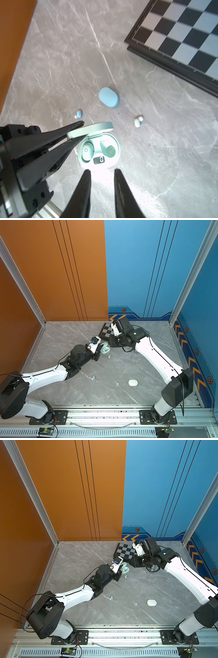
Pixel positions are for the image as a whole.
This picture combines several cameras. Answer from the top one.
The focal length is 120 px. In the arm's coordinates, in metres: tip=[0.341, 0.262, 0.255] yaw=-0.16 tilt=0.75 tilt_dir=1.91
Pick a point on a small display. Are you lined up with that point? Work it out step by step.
Small display: at (99, 159)
Where the gripper would land if lowered vertically: (121, 157)
Gap right in the image ~ -0.029 m
Gap up in the image ~ -0.004 m
Image right, in the arm's axes = (cos(yaw), sin(yaw)) = (cos(-0.16), sin(-0.16)) = (0.987, -0.159)
Image up, in the arm's axes = (-sin(yaw), cos(yaw)) = (0.159, 0.987)
Move = gap right * image right + gap up * image up = -0.029 * (0.987, -0.159) + (-0.004) * (0.159, 0.987) = (-0.029, 0.001) m
Target = tip + move = (0.341, 0.262) + (-0.029, 0.001) = (0.312, 0.263) m
Length of the move = sqrt((-0.029)**2 + 0.001**2) = 0.029 m
Lined up (within 0.02 m)? 0.029 >= 0.02, so no
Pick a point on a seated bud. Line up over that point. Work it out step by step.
Seated bud: at (87, 151)
Where the gripper would land if lowered vertically: (121, 157)
Gap right in the image ~ -0.043 m
Gap up in the image ~ 0.006 m
Image right, in the arm's axes = (cos(yaw), sin(yaw)) = (cos(-0.16), sin(-0.16)) = (0.987, -0.159)
Image up, in the arm's axes = (-sin(yaw), cos(yaw)) = (0.159, 0.987)
Move = gap right * image right + gap up * image up = -0.043 * (0.987, -0.159) + 0.006 * (0.159, 0.987) = (-0.041, 0.013) m
Target = tip + move = (0.341, 0.262) + (-0.041, 0.013) = (0.300, 0.275) m
Length of the move = sqrt((-0.041)**2 + 0.013**2) = 0.043 m
Lined up already (within 0.02 m)? 0.043 >= 0.02, so no
